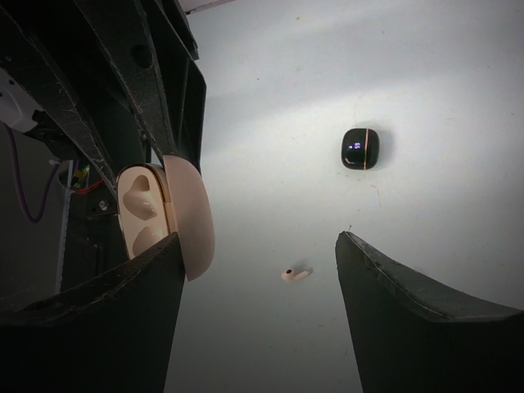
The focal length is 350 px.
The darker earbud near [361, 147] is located 308 mm from the end effector's fingertips.
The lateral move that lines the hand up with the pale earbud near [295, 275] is 38 mm to the right.
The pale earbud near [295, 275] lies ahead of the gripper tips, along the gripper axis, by 115 mm.
